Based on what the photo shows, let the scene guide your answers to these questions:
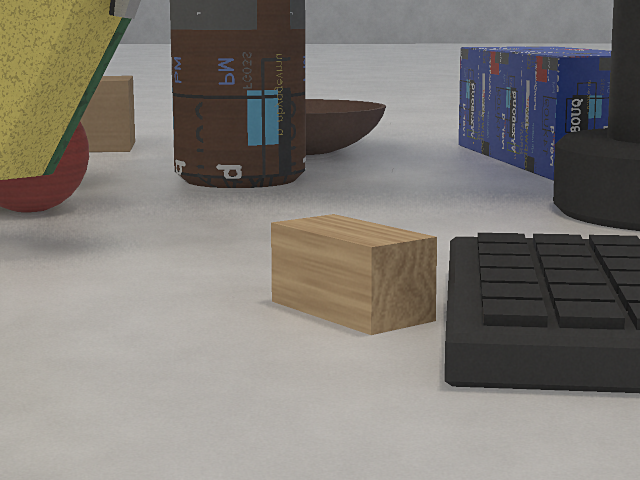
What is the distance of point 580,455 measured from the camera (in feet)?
0.798

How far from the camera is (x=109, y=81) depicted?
76.6 cm

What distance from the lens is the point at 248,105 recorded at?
0.601m

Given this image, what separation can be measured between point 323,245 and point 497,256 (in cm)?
5.6

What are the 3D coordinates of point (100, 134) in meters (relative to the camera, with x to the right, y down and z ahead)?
(-0.148, -0.071, 0.772)

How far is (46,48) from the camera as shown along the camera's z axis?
0.415 m

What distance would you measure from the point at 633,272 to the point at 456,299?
5.8 cm

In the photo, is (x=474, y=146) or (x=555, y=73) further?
(x=474, y=146)

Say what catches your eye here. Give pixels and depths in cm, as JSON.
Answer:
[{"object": "box", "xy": [530, 101], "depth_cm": 66.7}]

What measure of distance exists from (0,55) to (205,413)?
209 mm

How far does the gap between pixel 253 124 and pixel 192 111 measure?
34 millimetres

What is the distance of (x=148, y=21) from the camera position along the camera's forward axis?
135.71 inches

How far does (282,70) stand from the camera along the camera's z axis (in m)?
0.606

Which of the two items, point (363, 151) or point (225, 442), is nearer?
point (225, 442)

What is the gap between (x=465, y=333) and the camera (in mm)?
285

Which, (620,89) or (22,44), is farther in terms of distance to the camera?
(620,89)

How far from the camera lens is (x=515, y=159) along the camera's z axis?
69.5 cm

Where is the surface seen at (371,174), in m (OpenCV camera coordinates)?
(0.030, -0.038, 0.666)
